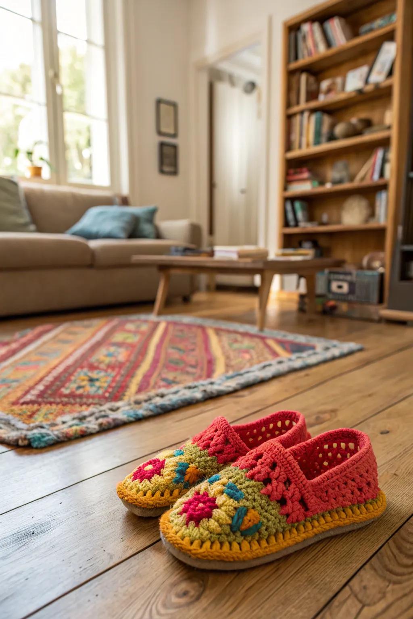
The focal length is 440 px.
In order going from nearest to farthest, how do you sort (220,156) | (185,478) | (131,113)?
(185,478)
(131,113)
(220,156)

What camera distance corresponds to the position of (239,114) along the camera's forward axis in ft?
14.2

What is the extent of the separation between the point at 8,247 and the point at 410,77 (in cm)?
241

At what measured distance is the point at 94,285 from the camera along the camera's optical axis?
103 inches

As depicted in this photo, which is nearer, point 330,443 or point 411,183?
point 330,443

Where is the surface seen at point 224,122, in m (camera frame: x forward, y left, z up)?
(4.30, -0.18, 1.84)

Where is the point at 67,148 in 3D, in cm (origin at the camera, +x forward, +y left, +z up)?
(347, 110, 128)

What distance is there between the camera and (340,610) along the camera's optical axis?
46 centimetres

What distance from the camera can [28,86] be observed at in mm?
3271

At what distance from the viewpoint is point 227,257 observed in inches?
78.9

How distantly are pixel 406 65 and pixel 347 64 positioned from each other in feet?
2.06

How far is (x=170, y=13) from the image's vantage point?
3918 mm

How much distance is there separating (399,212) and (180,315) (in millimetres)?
1315

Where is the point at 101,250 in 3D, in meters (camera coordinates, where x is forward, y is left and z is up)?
(2.58, 0.62, 0.35)

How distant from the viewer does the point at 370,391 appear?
116cm

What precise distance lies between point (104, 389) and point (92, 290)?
1.55 m

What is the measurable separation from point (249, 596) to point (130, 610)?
128mm

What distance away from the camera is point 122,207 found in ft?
10.2

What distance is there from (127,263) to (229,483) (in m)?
2.27

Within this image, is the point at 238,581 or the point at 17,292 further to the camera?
the point at 17,292

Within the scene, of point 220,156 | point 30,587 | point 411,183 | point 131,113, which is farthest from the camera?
point 220,156

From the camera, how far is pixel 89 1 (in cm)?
355
